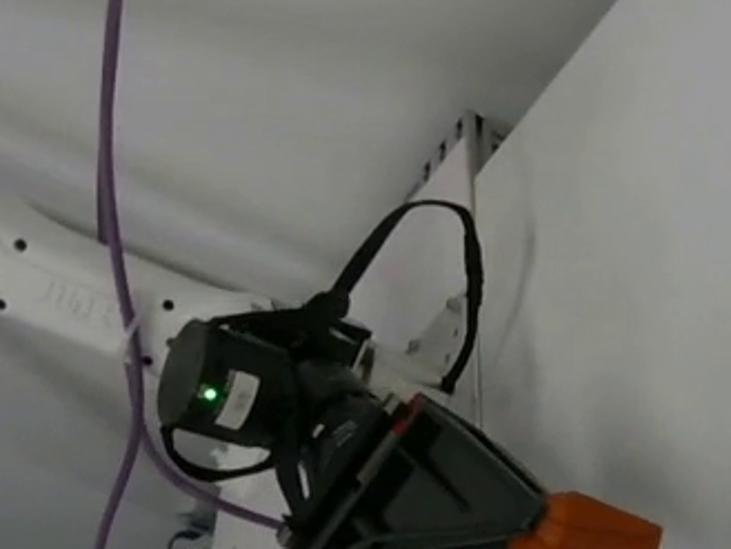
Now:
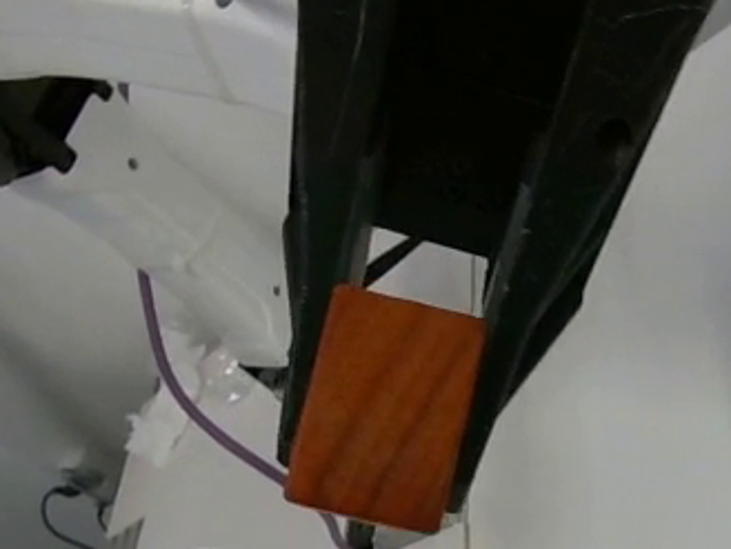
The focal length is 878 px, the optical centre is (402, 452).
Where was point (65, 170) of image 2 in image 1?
moved
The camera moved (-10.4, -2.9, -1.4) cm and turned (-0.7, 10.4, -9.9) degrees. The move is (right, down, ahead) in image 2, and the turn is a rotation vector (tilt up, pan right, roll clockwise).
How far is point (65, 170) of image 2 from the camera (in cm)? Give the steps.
Match in image 1: it moved, so can't triangulate
Depth by eye ≈ 43.8 cm
